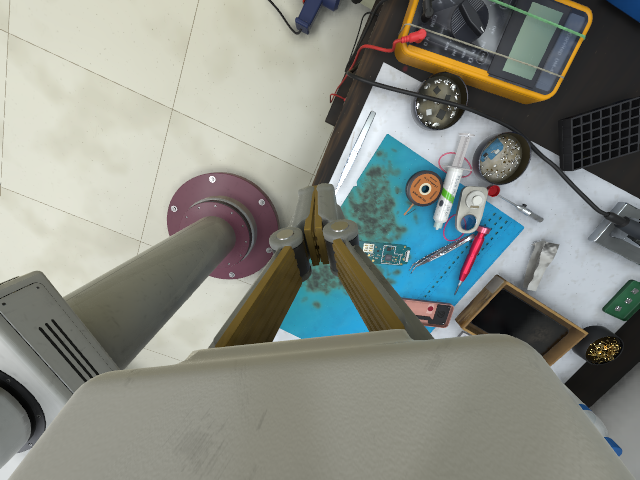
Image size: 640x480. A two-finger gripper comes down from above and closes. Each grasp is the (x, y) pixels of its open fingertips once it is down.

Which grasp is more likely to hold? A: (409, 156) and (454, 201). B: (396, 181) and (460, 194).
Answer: B

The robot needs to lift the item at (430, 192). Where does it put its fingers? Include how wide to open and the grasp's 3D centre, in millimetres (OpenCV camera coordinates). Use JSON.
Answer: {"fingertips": [[399, 175], [461, 186]], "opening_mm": 85, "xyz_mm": [146, -78, 343]}

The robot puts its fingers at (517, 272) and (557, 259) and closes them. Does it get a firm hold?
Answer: Yes

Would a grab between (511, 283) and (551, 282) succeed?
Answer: No

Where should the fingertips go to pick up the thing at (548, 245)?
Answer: [[516, 264], [558, 263]]

